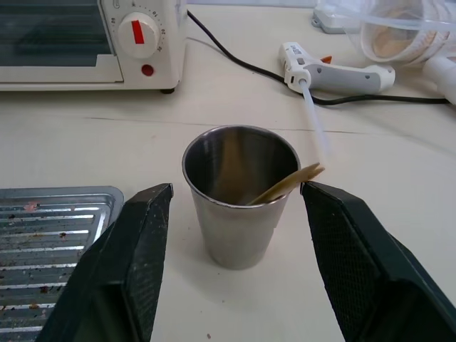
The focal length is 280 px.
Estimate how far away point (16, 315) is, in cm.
17.0
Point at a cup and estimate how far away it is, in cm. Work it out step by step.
Pixel: (231, 163)
Edge pixels: (206, 249), (255, 126)
Size in pixels = sqrt((255 - 206)**2 + (249 - 126)**2) = 132 px
Real size ~ 9.0 cm
Depth = focal length * real size / size in pixels = 280 * 9.0 / 132 = 19.1 cm
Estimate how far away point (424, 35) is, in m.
0.297
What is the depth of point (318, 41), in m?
0.445
